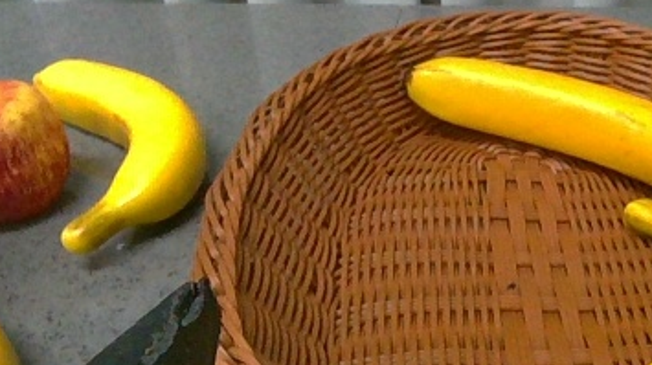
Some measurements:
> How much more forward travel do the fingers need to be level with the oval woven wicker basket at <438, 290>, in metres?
Estimated 0.160 metres.
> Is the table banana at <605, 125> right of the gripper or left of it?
Easy: right.
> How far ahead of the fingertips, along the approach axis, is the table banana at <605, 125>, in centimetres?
The table banana at <605, 125> is 24.1 centimetres ahead.
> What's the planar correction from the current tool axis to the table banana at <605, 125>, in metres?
Go 0.077 metres right and 0.111 metres down.
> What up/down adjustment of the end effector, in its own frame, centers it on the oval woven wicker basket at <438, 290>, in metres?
Move 0.146 metres down.
